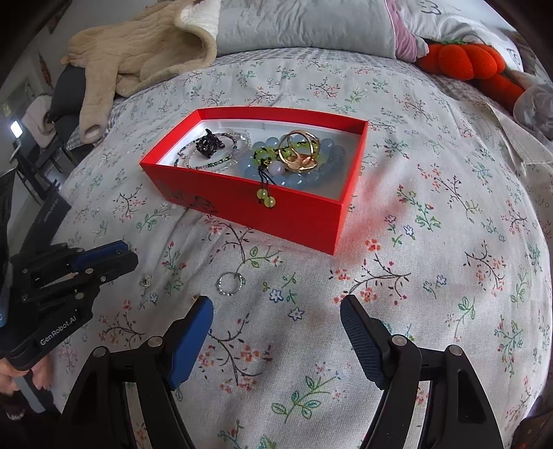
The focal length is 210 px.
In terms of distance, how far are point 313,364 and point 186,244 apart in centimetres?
13.6

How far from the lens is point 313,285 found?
136 millimetres

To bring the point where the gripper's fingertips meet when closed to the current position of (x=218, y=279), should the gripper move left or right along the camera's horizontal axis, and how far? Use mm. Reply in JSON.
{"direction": "left", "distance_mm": 42}

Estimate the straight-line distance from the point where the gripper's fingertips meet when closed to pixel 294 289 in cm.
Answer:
1.4

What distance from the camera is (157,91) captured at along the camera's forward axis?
1.269 feet

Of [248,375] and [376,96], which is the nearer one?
[248,375]

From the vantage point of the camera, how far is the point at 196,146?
6.63 inches

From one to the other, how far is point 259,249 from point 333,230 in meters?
0.056

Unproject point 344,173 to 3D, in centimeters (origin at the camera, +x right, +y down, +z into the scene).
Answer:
(4.2, -4.4, 12.6)

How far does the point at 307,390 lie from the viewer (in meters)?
0.102

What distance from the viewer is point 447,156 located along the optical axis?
176 mm

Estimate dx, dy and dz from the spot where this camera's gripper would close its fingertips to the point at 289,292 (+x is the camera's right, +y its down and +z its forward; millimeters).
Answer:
(6, -5, 8)

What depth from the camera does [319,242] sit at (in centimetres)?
13.8

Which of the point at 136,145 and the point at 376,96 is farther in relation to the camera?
the point at 136,145

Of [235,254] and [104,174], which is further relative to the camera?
[104,174]

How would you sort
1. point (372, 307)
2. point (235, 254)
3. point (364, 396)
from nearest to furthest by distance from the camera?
1. point (364, 396)
2. point (372, 307)
3. point (235, 254)

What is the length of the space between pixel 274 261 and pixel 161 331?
0.329 feet

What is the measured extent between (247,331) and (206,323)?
1.46 inches

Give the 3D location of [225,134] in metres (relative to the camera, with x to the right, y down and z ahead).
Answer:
(-0.049, -0.101, 0.176)

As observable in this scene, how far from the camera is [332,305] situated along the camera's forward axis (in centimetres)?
13.1

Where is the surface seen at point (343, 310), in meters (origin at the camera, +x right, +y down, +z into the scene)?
(0.034, 0.035, 0.102)

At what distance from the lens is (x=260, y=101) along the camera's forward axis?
12.19 inches

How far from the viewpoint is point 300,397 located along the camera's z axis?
3.94 inches

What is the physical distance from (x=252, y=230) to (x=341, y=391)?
13.0cm

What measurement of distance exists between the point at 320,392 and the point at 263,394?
34 mm

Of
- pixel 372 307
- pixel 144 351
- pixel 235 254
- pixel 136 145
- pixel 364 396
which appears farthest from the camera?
pixel 136 145

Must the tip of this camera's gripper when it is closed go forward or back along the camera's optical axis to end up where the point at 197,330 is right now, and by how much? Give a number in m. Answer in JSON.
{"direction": "back", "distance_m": 0.042}
